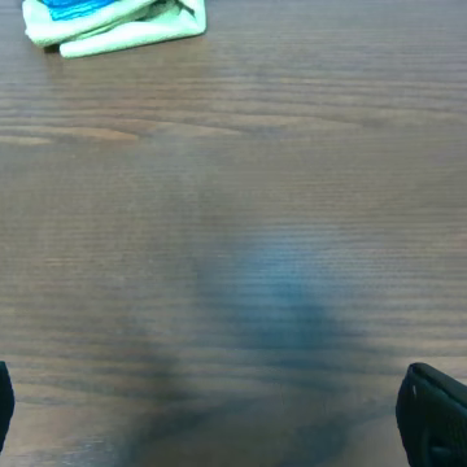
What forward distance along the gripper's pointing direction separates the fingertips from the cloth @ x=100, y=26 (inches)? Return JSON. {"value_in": 12.7}
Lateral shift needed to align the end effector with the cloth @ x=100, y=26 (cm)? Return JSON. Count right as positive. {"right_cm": -8.4}
